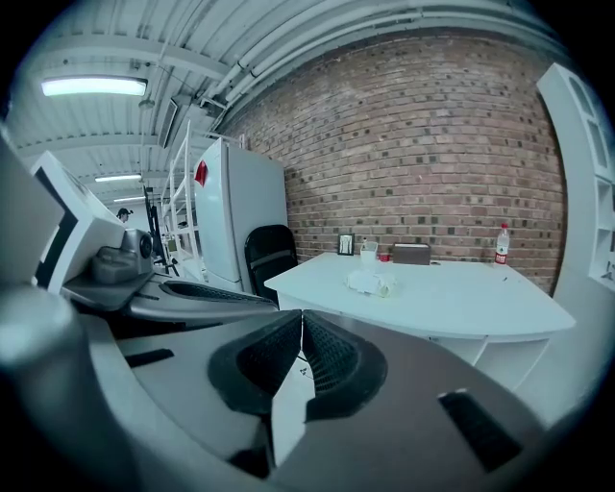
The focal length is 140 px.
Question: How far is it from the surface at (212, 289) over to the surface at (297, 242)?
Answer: 1142mm

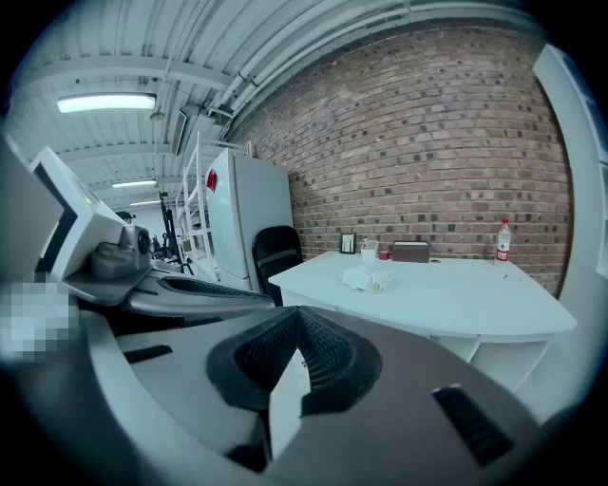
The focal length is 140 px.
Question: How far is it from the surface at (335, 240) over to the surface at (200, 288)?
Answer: 1031mm

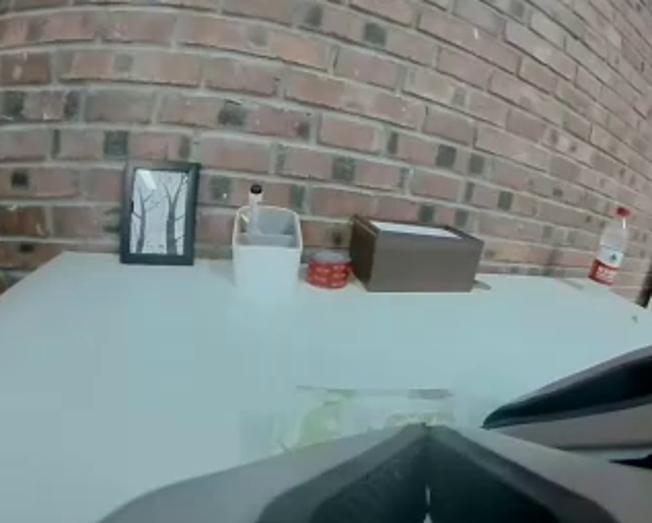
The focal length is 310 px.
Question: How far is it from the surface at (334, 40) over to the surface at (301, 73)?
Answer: 75mm

